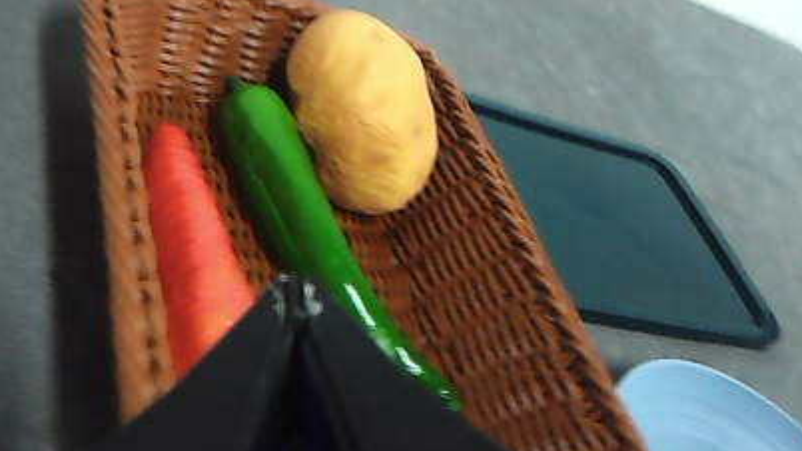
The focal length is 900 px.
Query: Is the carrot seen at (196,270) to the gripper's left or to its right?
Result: left
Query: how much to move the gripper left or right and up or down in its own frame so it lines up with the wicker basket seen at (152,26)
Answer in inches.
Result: left 2.5 in, then down 1.1 in
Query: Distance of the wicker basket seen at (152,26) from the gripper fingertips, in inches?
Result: 11.0 in
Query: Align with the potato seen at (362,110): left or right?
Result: right
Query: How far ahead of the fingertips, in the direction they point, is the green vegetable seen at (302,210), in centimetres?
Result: 20.6 cm
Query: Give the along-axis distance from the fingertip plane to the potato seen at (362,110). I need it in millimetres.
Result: 241 mm
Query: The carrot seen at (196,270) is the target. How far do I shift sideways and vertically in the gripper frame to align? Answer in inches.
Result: left 1.3 in, then down 3.0 in
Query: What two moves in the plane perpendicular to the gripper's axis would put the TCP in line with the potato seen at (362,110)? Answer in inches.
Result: right 1.1 in, then down 2.2 in
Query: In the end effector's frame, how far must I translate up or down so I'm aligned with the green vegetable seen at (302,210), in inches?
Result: down 3.3 in
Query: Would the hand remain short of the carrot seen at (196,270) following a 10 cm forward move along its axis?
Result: yep
